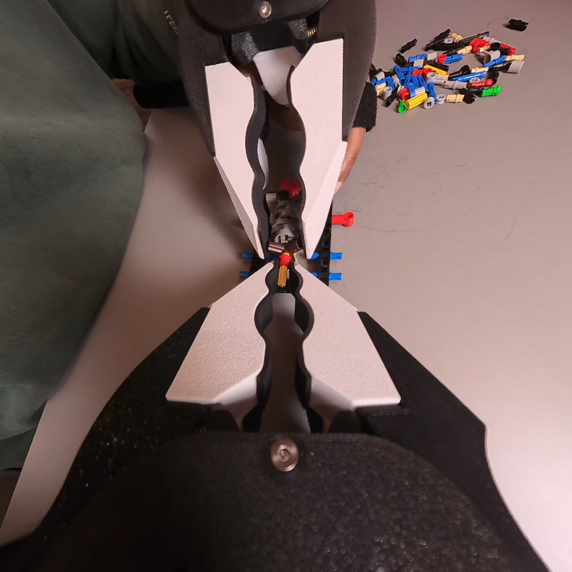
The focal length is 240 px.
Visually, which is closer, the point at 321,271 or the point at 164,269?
the point at 321,271

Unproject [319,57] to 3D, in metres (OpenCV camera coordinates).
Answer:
(0.016, -0.105, 0.111)

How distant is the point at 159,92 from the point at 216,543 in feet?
1.405

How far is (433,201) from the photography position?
0.569ft

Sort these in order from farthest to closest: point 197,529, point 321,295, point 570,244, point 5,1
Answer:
point 5,1 → point 570,244 → point 321,295 → point 197,529

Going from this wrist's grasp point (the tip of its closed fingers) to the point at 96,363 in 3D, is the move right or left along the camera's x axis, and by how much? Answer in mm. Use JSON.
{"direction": "left", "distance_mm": 150}

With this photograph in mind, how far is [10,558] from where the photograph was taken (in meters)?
0.138

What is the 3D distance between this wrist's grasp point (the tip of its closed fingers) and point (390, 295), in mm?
71

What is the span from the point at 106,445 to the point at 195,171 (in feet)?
0.852

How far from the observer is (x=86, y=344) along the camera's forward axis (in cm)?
19.9

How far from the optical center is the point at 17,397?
165mm

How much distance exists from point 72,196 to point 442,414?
268mm

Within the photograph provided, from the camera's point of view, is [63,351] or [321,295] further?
[63,351]

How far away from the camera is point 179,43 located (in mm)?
121

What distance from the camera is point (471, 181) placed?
0.564 ft

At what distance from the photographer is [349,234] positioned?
0.180 metres

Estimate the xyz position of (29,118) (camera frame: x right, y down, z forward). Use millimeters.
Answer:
(-177, -116, 166)

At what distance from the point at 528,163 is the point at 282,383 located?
22.5cm

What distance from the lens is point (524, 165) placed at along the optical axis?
167 millimetres

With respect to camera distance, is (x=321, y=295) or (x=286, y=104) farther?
(x=286, y=104)

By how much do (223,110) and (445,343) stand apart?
17.6 cm

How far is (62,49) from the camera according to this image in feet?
0.627

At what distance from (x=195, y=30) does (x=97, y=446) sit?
0.174 meters

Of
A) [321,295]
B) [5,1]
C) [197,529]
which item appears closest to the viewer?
[197,529]

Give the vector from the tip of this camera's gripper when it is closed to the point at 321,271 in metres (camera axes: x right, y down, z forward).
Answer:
(0.024, 0.004, 0.013)

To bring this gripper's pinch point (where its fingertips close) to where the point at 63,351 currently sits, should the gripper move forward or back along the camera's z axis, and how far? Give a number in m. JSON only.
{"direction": "forward", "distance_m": 0.029}

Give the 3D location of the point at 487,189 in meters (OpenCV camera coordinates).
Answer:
(0.140, -0.067, 0.167)
